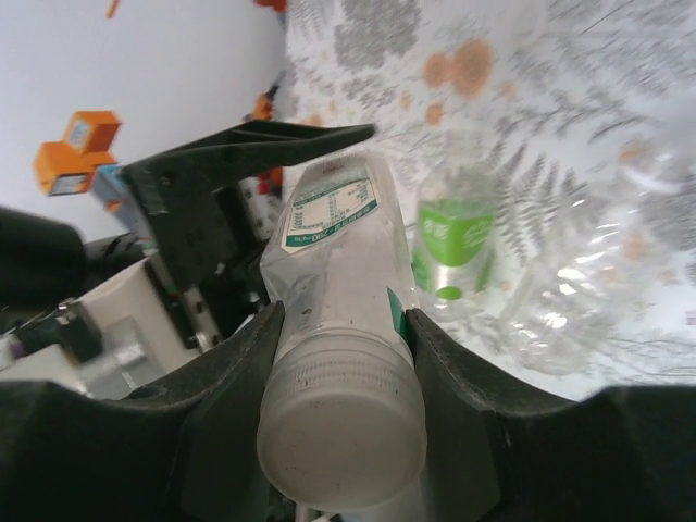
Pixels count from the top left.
Question: Taking image rows numbered from the top, is the row of the bottle at pixel <462, 212> minus the row of the white cap at pixel <342, 435> negative or positive?
1: negative 2: positive
Answer: 1: negative

Question: If someone denied that the white cap at pixel <342, 435> is farther from the camera than the bottle at pixel <462, 212>, would they be wrong or right?
1: right 2: wrong
Answer: 1: right

Question: If you're looking at the white cap at pixel <342, 435> in the image and want to look at the bottle at pixel <462, 212> next, which way do you shift your gaze, right or left?
1: left 2: right
Answer: 2: right

Question: If this were one lens of a stereo pair, which would show the smaller disparity between left and right images: the bottle at pixel <462, 212> or the white cap at pixel <342, 435>?
1: the white cap 2: the bottle
Answer: 2: the bottle

